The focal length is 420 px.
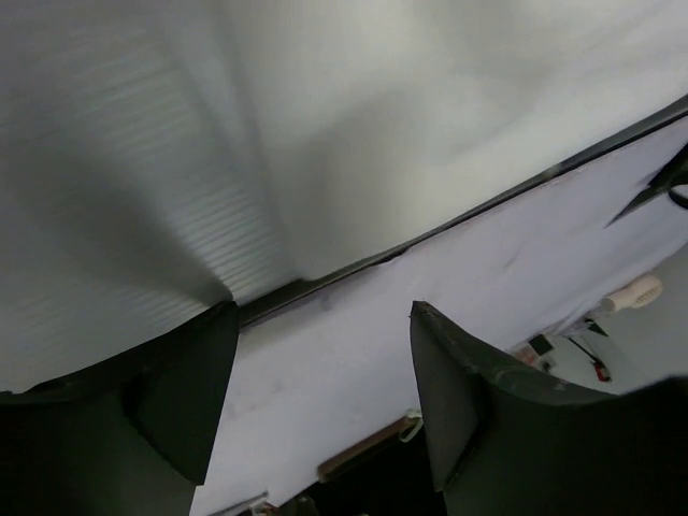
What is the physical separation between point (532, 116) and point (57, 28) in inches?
5.49

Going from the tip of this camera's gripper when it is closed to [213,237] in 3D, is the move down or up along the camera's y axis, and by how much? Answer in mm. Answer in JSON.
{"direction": "up", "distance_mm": 24}

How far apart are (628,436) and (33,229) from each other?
106 mm

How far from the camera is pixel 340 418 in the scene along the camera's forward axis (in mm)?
393

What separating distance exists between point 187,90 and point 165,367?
0.057 meters

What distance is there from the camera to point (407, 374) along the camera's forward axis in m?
0.389

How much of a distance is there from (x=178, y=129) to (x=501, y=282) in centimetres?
26.1

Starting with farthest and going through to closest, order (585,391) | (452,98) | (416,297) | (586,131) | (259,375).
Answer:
(416,297) > (259,375) > (586,131) > (452,98) > (585,391)

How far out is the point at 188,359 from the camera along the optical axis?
0.337ft

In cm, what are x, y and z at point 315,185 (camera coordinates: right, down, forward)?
(-0.6, -2.2, 11.9)

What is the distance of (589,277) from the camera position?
0.494m

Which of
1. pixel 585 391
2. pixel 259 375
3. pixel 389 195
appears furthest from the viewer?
pixel 259 375

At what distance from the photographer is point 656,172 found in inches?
11.10

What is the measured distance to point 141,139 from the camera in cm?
8.4

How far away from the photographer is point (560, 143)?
0.568 feet

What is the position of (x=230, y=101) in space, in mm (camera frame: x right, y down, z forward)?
(-22, -33, 87)

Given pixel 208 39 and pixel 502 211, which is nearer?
pixel 208 39

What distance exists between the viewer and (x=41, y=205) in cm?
8.4

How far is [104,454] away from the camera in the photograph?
67 mm

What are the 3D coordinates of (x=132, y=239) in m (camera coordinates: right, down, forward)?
(-0.050, -0.006, 0.103)

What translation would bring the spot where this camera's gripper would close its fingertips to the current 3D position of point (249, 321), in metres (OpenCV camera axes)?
(-0.027, 0.006, 0.010)

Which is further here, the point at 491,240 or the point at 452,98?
the point at 491,240

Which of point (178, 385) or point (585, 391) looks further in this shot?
point (178, 385)

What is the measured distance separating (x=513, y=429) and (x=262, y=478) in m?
0.439

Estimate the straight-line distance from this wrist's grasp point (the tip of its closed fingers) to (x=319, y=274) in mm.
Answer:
16

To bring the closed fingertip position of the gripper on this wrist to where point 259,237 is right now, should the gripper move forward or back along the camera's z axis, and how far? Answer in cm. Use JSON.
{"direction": "back", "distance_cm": 2.3}
